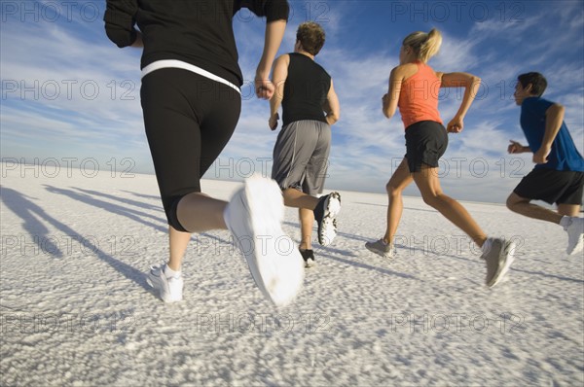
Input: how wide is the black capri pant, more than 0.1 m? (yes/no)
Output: Yes
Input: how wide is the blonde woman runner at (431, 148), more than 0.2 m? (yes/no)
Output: Yes
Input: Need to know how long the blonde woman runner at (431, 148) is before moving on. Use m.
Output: Roughly 1.78 m
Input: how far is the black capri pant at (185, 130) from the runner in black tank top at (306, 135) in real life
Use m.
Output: Roughly 1.19 m
